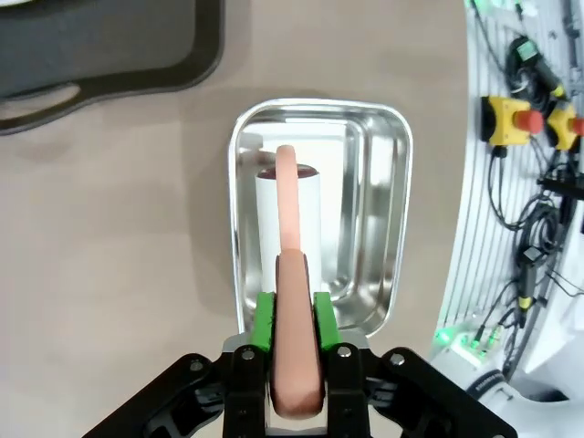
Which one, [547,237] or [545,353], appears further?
[545,353]

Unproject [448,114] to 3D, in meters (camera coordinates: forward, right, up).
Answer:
(0.287, 0.153, 0.107)

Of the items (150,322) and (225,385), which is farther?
(150,322)

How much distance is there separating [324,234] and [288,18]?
0.589 ft

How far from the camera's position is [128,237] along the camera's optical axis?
0.235 metres

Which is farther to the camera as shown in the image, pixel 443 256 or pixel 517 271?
pixel 517 271

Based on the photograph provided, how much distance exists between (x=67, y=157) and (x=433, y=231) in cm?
34.0

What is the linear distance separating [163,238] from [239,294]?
0.079 m

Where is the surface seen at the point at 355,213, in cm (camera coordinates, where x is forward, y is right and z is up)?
(28.1, 5.5, 0.9)

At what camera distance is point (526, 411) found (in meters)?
0.396

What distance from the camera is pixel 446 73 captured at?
27.3 centimetres

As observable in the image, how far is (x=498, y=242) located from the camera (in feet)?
1.896

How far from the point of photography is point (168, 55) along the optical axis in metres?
0.202

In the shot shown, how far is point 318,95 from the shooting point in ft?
0.806

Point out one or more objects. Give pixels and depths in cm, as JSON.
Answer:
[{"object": "roller", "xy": [289, 208], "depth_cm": 17.5}, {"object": "pan", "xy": [401, 227], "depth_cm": 23.7}]

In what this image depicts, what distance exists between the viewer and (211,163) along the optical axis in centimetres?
23.9

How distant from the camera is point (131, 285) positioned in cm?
24.6

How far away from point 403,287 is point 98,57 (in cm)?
34.7
